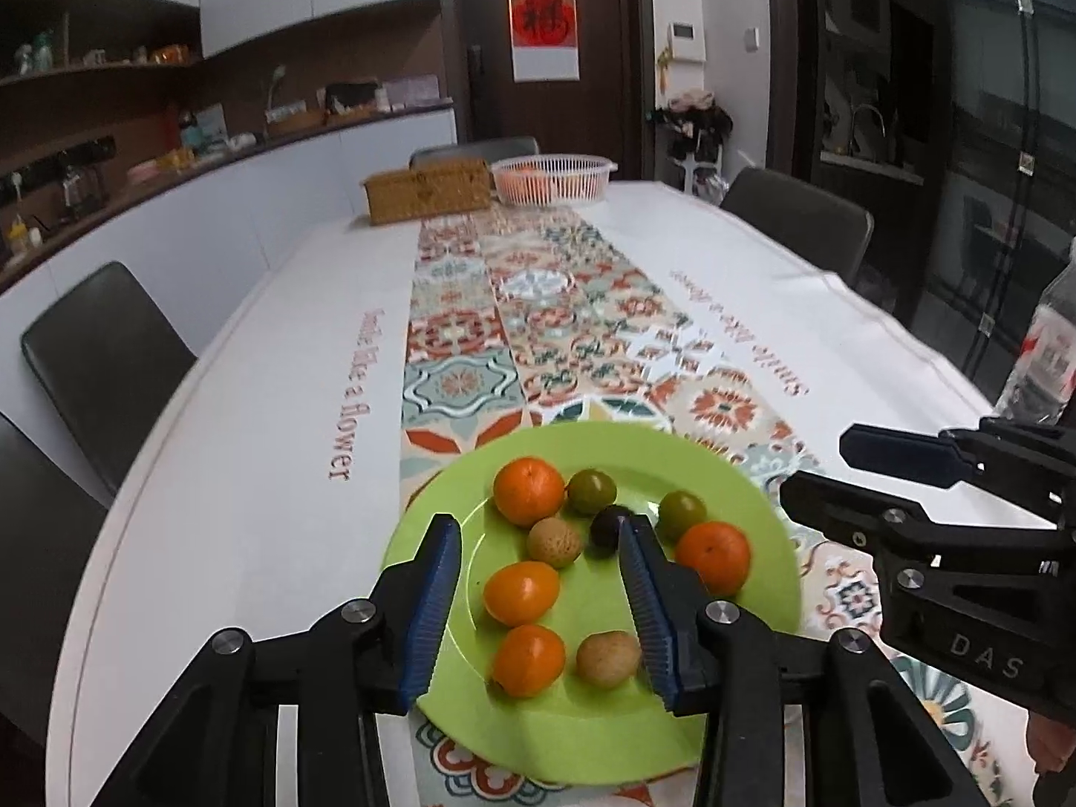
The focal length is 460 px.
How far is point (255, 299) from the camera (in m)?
0.601
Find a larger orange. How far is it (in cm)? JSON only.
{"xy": [526, 490], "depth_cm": 24.3}
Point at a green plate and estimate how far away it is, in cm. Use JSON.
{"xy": [575, 731], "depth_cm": 15.9}
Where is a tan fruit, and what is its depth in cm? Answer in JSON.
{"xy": [609, 658], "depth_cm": 17.2}
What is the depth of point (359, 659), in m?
0.069
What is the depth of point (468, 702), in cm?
16.8
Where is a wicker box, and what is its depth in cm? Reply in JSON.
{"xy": [456, 185], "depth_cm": 82.1}
